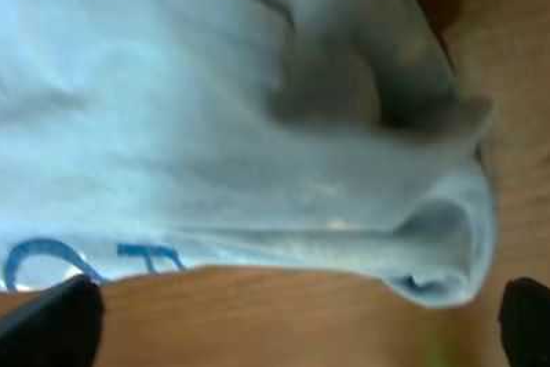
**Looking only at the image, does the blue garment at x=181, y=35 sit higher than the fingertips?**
Yes.

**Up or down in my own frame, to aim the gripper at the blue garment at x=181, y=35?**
You'd move up.

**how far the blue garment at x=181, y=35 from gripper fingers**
The gap is 0.079m.

